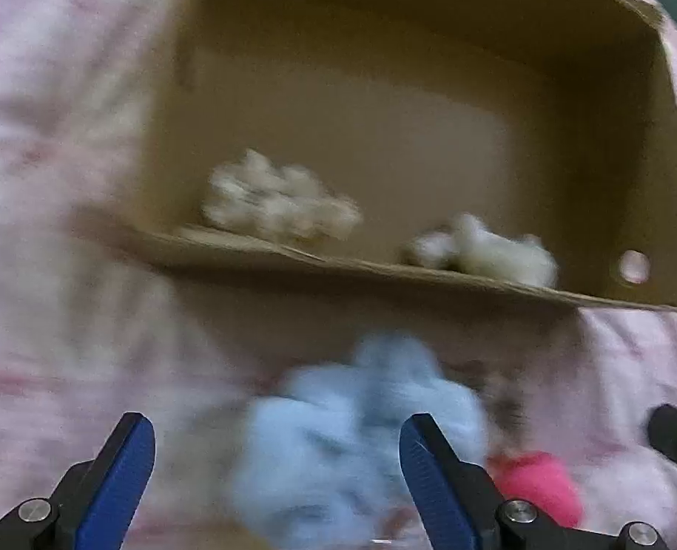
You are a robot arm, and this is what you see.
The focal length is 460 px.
farther from camera: the surface at (3, 275) than the surface at (482, 111)?
A: Yes
B: No
B: No
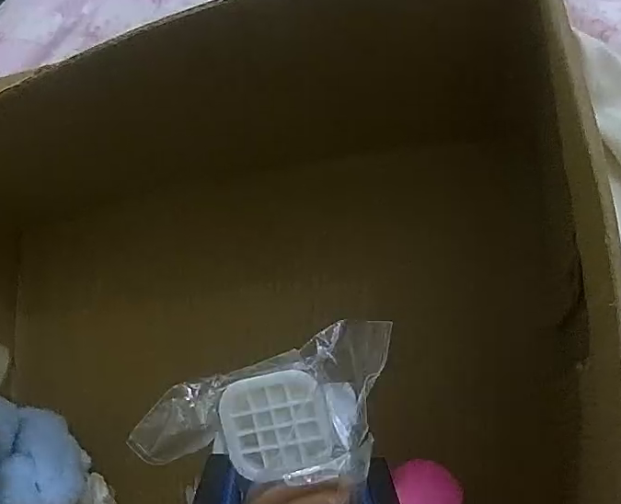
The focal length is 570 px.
farther from camera: the surface at (83, 136) than the surface at (583, 448)?
A: No
B: Yes
B: Yes
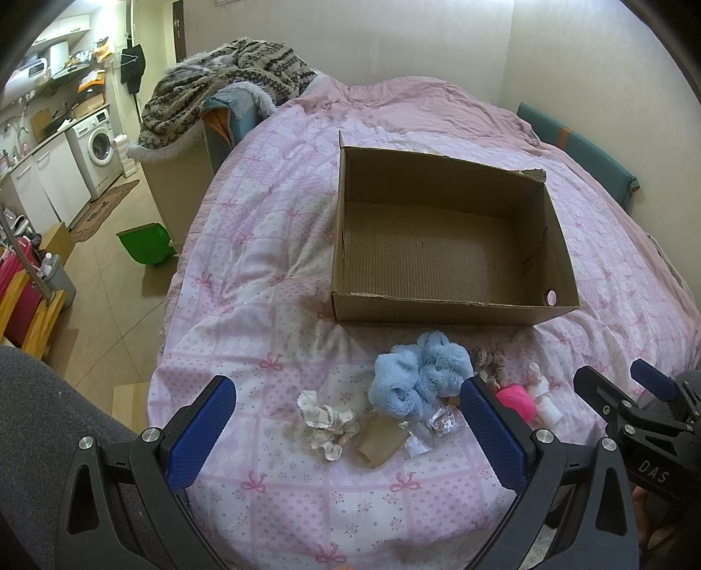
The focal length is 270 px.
farther from camera: the surface at (213, 370) than the surface at (283, 83)?
A: No
B: Yes
A: No
